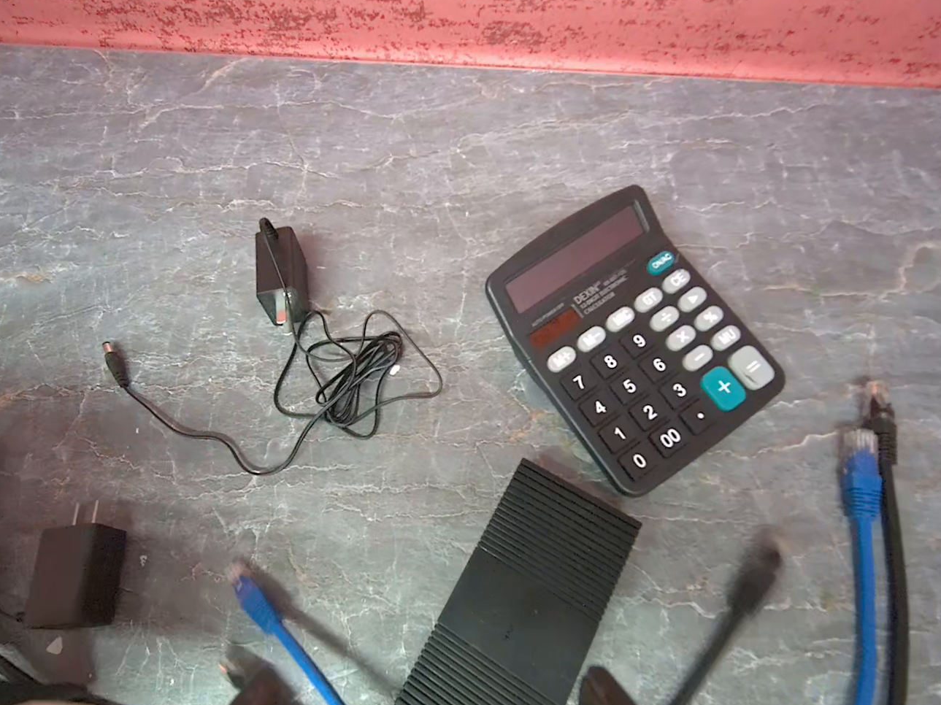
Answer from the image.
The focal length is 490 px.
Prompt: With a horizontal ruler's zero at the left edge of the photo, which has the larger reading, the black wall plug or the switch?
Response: The switch.

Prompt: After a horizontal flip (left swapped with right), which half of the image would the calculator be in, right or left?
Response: Left.

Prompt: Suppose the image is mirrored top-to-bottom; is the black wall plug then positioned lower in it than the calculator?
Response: No.

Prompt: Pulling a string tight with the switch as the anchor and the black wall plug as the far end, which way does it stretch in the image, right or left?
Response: Left.

